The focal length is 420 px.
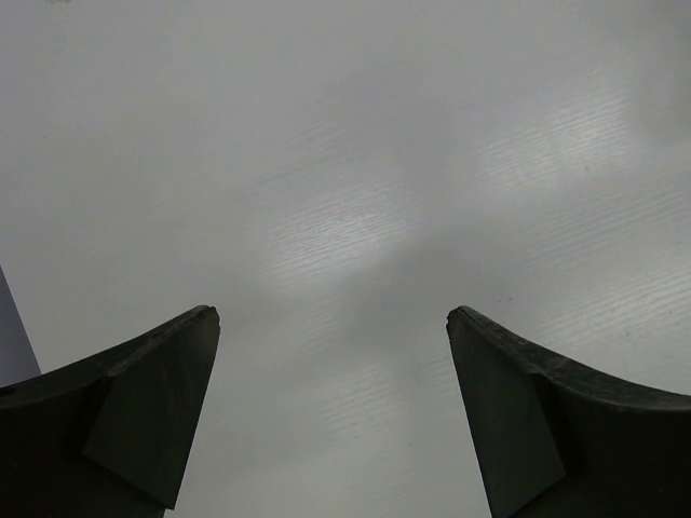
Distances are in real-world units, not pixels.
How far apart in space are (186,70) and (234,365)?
221 millimetres

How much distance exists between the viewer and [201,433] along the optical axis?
321mm

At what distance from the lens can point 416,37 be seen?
290 mm

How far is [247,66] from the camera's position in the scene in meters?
0.304

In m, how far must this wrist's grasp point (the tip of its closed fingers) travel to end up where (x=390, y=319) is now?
0.157

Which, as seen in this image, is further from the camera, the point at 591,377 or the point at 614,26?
the point at 614,26

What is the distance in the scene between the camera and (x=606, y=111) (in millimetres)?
278

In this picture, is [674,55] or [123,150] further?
[123,150]

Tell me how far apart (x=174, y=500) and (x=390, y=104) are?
0.863 feet

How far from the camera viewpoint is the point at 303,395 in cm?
31.1

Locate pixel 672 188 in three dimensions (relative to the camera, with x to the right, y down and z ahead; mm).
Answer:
(214, -51, 276)

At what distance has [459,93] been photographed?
28.8cm

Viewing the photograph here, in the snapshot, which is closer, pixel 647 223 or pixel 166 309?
pixel 647 223

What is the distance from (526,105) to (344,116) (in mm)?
124

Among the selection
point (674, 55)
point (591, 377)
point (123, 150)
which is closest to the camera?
point (591, 377)

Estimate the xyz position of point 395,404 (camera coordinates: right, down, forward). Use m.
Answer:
(0.034, 0.100, 0.303)

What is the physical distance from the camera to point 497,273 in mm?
291

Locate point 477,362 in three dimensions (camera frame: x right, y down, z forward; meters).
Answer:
(0.037, 0.027, 0.119)

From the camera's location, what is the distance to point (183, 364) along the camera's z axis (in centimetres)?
12.0

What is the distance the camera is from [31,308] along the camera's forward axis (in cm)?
33.3

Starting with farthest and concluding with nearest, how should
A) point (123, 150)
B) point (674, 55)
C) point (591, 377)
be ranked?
point (123, 150)
point (674, 55)
point (591, 377)

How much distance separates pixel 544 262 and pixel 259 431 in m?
0.239

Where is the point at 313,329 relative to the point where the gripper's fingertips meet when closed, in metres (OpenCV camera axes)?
(-0.020, 0.031, 0.158)

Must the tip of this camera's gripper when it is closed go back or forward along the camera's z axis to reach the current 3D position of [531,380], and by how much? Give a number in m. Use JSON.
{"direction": "back", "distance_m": 0.065}

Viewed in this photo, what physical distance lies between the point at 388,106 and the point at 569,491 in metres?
0.268

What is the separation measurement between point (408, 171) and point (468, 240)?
0.063 m

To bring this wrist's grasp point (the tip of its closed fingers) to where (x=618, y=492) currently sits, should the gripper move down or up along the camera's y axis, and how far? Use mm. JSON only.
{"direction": "down", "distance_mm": 18}
